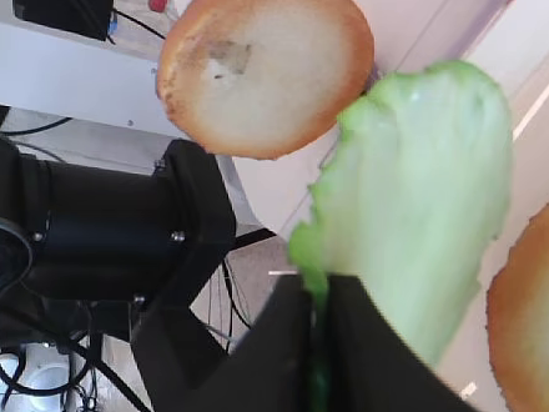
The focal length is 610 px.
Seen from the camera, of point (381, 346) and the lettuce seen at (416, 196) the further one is the lettuce seen at (416, 196).
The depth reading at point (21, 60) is thirty-five inches.
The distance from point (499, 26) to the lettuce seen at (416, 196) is four inches.
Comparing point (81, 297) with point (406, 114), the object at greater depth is point (81, 297).
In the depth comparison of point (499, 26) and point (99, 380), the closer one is point (499, 26).
